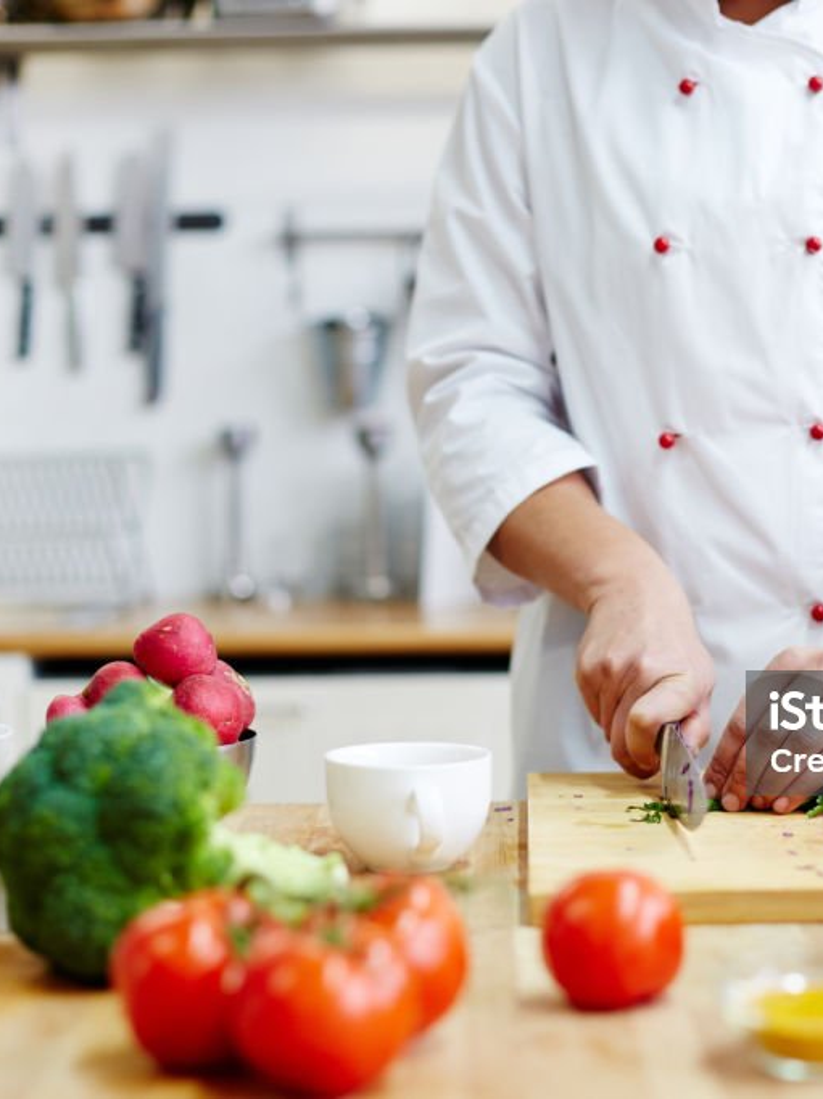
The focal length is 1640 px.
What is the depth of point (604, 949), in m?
0.75
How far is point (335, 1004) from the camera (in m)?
0.64
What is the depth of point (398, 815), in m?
0.97
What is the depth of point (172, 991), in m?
0.67
